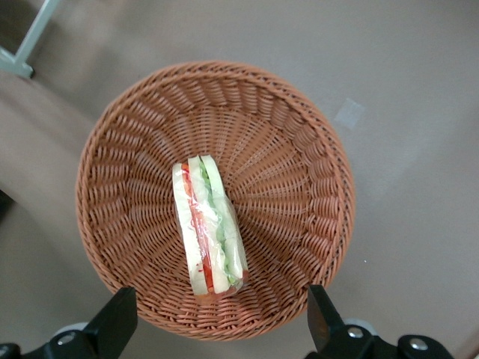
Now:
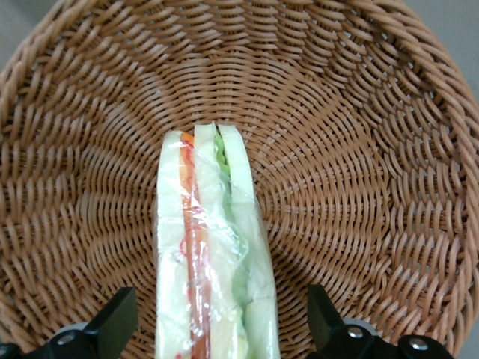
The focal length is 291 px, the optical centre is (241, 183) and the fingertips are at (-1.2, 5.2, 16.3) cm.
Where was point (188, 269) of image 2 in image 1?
[196, 231]
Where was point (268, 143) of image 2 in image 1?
[231, 161]
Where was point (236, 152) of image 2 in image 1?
[212, 170]
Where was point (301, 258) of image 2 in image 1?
[263, 222]
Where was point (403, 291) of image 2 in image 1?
[321, 231]
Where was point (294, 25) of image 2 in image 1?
[233, 93]
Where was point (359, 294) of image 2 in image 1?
[301, 237]
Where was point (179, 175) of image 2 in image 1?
[184, 189]
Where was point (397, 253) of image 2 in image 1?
[316, 209]
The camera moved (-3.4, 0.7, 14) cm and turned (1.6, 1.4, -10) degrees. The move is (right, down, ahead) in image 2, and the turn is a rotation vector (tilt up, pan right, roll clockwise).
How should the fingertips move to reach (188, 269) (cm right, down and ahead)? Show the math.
Match in image 1: (196, 231)
Lens distortion: small
With the camera's turn undone = (196, 231) rotated by (-1.6, -1.4, 10) degrees = (180, 230)
Disparity in y = 230 - 269 = -39 px
Pixels from centre = 230 - 183 = 47 px
Depth = (focal length * move down - pixels from centre * move ahead) / disparity = (291 * 0.7 - 47 * 14) / (-39) = (203.7 - 658) / (-39) = -454.3 / (-39) = 11.6 cm
Right of the camera = (x - centre x) * depth / focal length = (188 - 241) * 11.6 / 291 = -2.1 cm
Down from the camera = (y - centre y) * depth / focal length = (269 - 183) * 11.6 / 291 = 3.4 cm
From the fingertips = (right, down, depth) - fingertips = (-2.1, 3.4, 11.6) - (-1.2, 5.2, 16.3) = (-0.9, -1.8, -4.7) cm
Between the fingers? no
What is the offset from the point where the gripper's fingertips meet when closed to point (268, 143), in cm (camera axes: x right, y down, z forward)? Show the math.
Match in image 1: (231, 161)
Lens distortion: small
With the camera's turn undone = (231, 161) rotated by (-1.6, -1.4, 10) degrees = (227, 167)
Disparity in x = 227 - 268 = -41 px
Pixels from centre = 227 - 241 = -14 px
Depth = (focal length * move right - pixels from centre * move ahead) / disparity = (291 * (-3.4) - (-14) * 14) / (-41) = (-989.4 - (-196)) / (-41) = -793.4 / (-41) = 19.4 cm
Right of the camera = (x - centre x) * depth / focal length = (268 - 241) * 19.4 / 291 = 1.8 cm
Down from the camera = (y - centre y) * depth / focal length = (143 - 183) * 19.4 / 291 = -2.7 cm
From the fingertips = (right, down, depth) - fingertips = (1.8, -2.7, 19.4) - (-1.2, 5.2, 16.3) = (3.0, -7.9, 3.1) cm
Between the fingers? no
